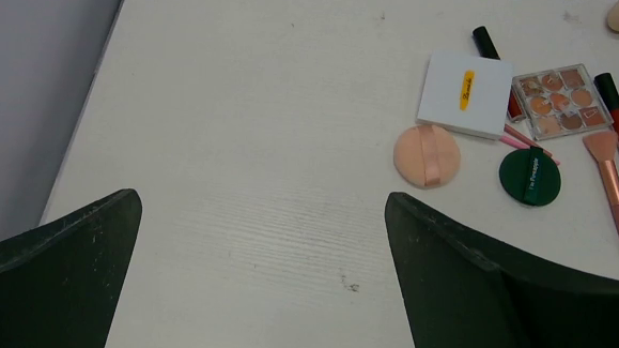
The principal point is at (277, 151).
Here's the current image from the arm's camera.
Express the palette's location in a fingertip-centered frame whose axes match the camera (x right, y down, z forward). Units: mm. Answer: 272, -64, 238
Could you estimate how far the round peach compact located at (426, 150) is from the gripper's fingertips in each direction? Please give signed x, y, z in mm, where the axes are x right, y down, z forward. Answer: 137, -18, 222
